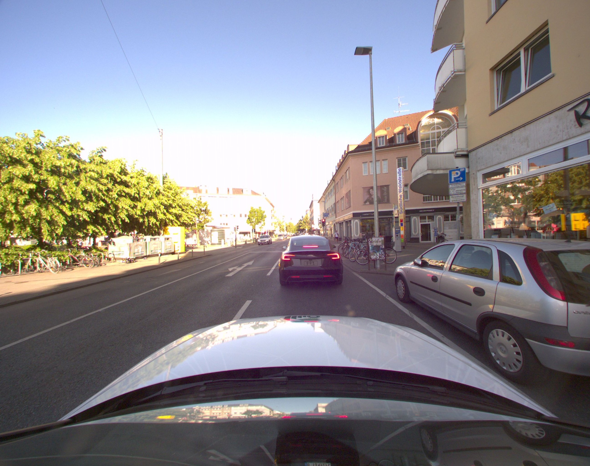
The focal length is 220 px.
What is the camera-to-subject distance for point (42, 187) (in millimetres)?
10872

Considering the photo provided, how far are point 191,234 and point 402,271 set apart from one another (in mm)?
40204

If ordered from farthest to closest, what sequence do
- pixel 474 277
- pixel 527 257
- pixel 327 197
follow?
pixel 327 197 → pixel 474 277 → pixel 527 257

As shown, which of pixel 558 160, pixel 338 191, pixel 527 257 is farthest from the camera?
pixel 338 191

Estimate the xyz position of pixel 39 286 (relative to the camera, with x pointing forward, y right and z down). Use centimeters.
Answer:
(759, -893, 187)

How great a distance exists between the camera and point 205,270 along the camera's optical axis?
976 cm

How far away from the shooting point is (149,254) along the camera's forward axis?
1591cm

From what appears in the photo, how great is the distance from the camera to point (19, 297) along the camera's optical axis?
20.9ft

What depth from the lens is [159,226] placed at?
18.8 m

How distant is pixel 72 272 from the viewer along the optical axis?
10400 mm

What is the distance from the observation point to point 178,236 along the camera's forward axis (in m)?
19.6

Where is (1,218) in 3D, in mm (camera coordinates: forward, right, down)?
(9368, -12645, -547)

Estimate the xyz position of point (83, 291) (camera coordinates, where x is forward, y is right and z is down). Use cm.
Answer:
(700, -684, 187)

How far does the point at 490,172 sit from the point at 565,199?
11.0 ft

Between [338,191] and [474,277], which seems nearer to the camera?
[474,277]

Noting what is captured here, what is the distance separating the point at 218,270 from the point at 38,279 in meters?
7.03

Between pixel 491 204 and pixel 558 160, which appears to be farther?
pixel 491 204

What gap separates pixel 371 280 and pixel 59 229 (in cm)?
1447

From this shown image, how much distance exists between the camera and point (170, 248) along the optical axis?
18.3 metres

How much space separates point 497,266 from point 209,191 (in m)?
85.5

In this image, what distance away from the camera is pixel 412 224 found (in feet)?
81.9

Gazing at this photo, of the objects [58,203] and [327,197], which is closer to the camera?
[58,203]

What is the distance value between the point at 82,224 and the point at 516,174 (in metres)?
20.1
